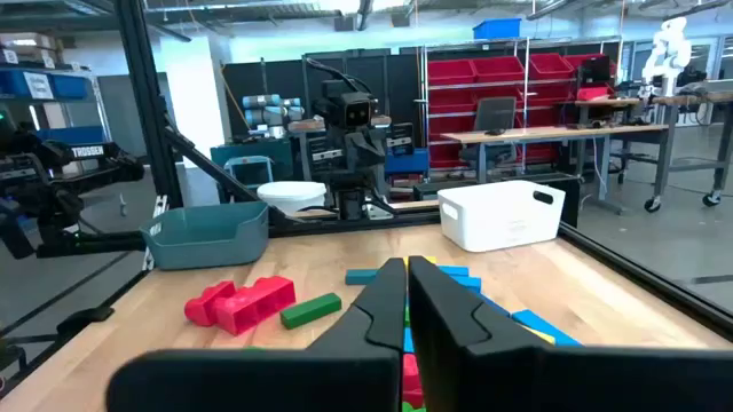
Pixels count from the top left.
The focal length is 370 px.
Looking through the wrist camera, the vertical separation between the gripper's forward line and the long green block at pixel (x=301, y=314) is 0.219 meters down.
Laterally, the long green block at pixel (x=301, y=314) lies away from the gripper tips by 0.093 meters to the left.
From where the picture was taken, the long green block at pixel (x=301, y=314) is about 0.446 meters away.
